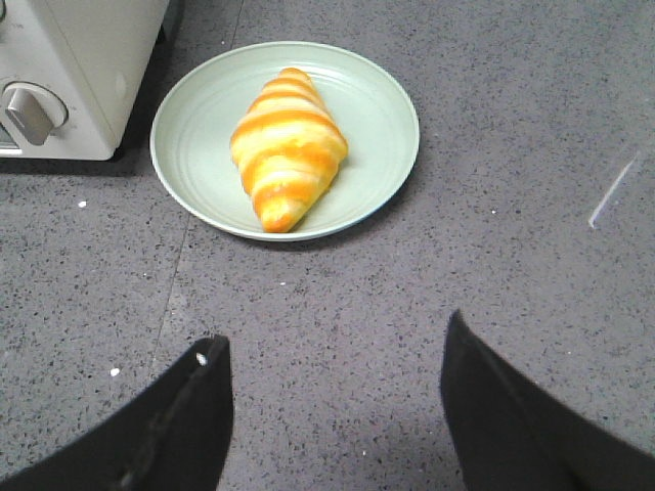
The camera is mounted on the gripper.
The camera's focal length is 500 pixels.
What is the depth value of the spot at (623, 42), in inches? Close to 18.5 inches.
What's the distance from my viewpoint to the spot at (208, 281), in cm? It's roughly 33.4 centimetres from the lens.
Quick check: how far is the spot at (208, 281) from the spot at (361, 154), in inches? They're about 5.9 inches apart.
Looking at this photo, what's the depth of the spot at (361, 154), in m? I'd estimate 0.387 metres.
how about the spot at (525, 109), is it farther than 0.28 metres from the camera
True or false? true
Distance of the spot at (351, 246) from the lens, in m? 0.349 metres or so.
